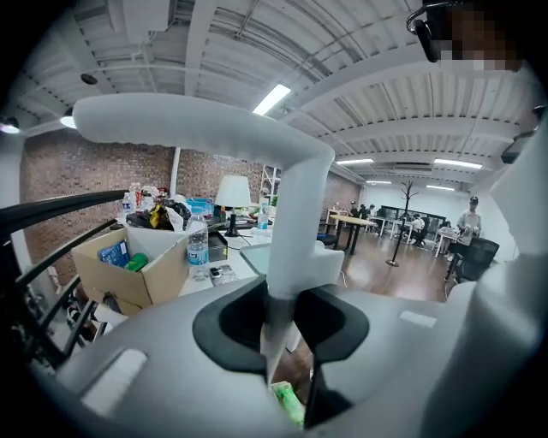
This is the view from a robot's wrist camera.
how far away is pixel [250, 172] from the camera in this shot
~3.206m
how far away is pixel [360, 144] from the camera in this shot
~3.077m
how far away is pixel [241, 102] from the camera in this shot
~2.098m
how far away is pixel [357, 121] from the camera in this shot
~2.261m
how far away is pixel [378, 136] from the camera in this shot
~2.121m
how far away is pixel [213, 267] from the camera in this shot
~0.407m
